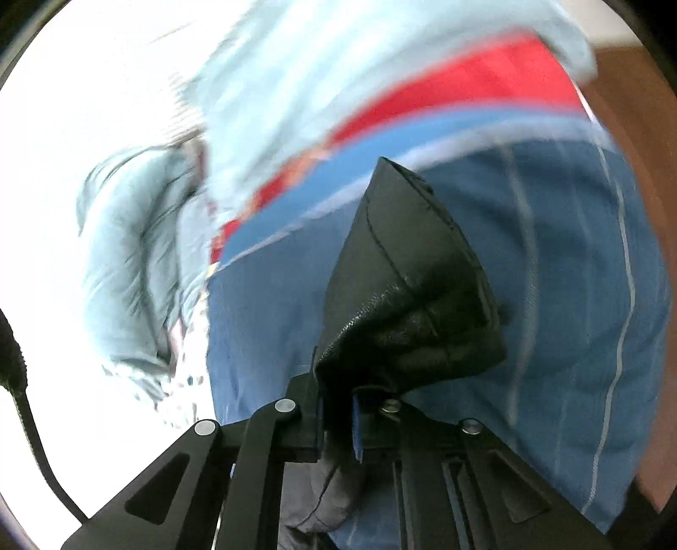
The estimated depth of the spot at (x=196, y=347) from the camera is 42.6 cm.
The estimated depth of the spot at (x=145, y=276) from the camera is 41.9 cm.
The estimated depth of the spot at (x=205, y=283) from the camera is 41.6 cm.
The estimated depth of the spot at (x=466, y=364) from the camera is 7.5 cm.
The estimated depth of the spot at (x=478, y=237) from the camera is 10.3 cm.
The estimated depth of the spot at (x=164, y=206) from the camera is 42.2 cm.
